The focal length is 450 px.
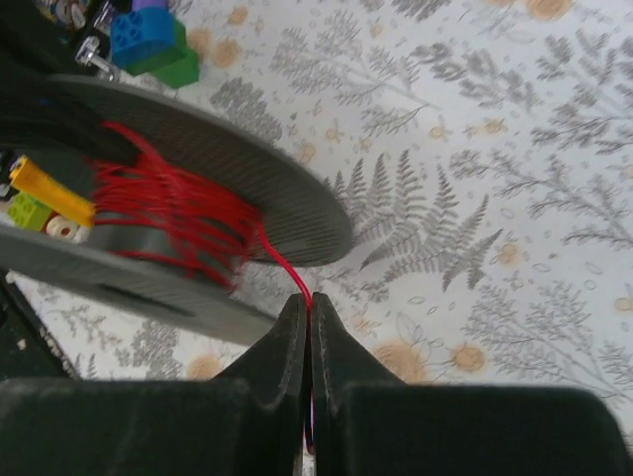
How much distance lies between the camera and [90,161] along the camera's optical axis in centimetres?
23.0

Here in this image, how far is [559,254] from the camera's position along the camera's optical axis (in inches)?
12.28

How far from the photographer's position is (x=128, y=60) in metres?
0.397

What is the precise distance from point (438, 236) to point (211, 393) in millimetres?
327

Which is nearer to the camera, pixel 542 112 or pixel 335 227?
pixel 335 227

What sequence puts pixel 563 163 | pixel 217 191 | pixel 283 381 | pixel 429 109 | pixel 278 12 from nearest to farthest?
pixel 283 381 → pixel 217 191 → pixel 563 163 → pixel 429 109 → pixel 278 12

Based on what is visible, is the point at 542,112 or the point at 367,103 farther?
the point at 367,103

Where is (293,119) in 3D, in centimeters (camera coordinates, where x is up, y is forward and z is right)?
(10.6, 40.3, -2.1)

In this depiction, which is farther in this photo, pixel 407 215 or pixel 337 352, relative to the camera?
pixel 407 215

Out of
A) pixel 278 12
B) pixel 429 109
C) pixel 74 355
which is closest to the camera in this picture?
pixel 429 109

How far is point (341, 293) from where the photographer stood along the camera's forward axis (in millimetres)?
367

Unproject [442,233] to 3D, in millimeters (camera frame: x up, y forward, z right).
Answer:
(3, 343, 96)

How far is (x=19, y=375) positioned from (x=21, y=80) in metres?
0.453

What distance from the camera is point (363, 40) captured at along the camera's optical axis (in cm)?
38.8

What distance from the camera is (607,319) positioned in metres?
0.297

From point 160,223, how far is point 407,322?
0.679 ft

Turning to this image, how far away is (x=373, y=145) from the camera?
1.222 feet

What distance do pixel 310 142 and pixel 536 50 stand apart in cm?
18.8

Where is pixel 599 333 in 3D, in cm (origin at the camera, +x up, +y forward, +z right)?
(-6.4, 29.7, 18.9)

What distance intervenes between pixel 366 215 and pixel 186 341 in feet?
0.667

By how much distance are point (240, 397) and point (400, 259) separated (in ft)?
1.062

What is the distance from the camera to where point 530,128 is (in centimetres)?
32.9

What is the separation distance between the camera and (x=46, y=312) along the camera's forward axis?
48.6 cm
